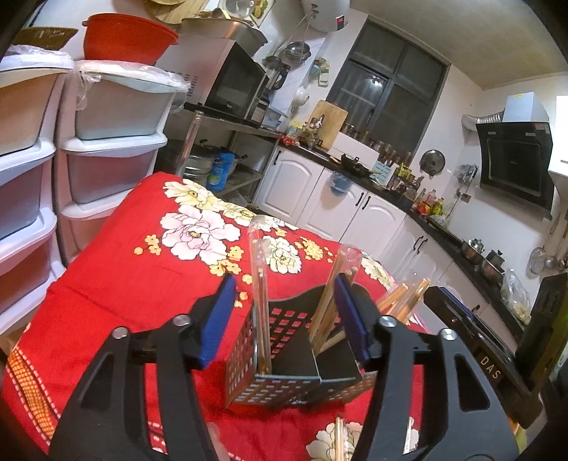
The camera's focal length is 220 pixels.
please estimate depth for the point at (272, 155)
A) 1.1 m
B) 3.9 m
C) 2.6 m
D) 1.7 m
D
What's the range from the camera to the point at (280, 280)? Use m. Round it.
0.4 m
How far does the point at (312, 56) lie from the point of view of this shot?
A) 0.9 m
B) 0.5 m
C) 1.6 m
C
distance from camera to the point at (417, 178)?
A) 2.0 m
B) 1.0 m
A
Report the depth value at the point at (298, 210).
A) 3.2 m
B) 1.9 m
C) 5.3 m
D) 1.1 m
B
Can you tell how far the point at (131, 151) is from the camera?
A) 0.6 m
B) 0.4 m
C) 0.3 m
B
